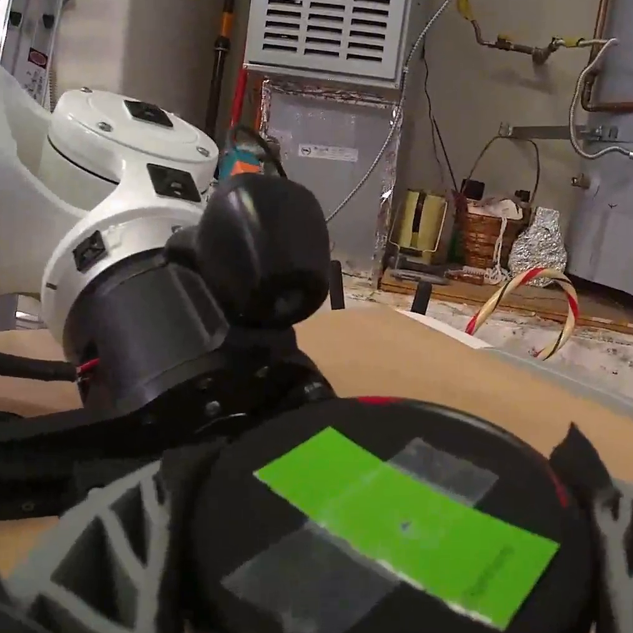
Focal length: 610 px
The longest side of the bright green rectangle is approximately 2 inches.
